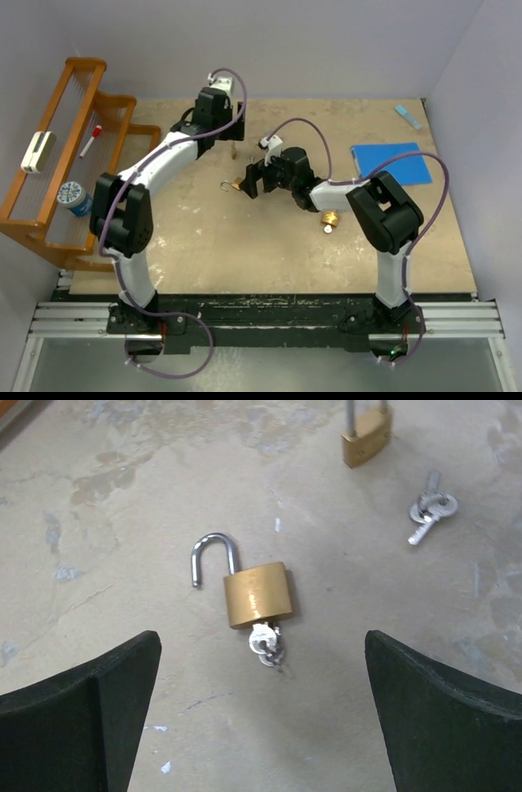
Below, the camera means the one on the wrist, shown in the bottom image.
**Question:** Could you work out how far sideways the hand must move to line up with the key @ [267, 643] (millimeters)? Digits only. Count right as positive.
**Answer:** 3

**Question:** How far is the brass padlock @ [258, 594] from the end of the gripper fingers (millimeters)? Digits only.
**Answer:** 50

